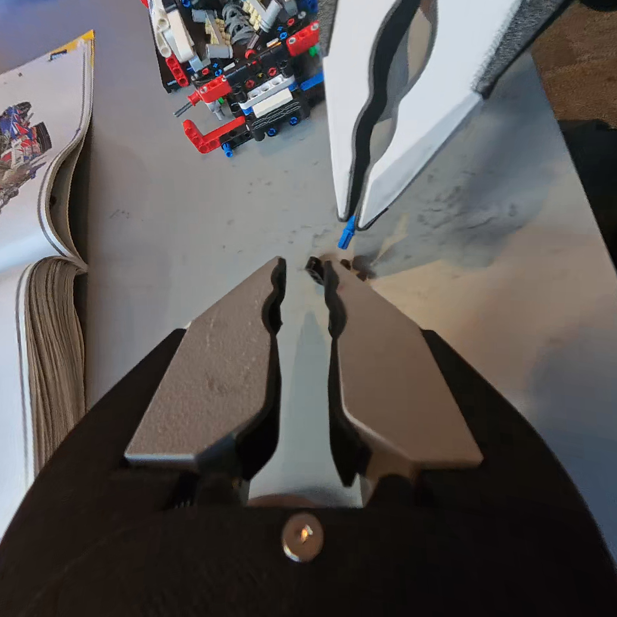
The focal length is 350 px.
Operator: which is deeper the pin near column 346, row 233 or the half-built car model near column 229, row 16
a) the pin
b) the half-built car model
Robot: b
Operator: Measure how far the half-built car model near column 229, row 16 and the pin near column 346, row 233 are from each other.
a) 41.4 cm
b) 19.2 cm
Robot: b
Operator: Please compare point column 569, row 263 and point column 95, row 128 and say which is nearer to the camera.
a) point column 569, row 263
b) point column 95, row 128
Robot: a
Operator: distance from camera to point column 419, row 205?
a) 41.4 cm
b) 18.8 cm
Robot: b
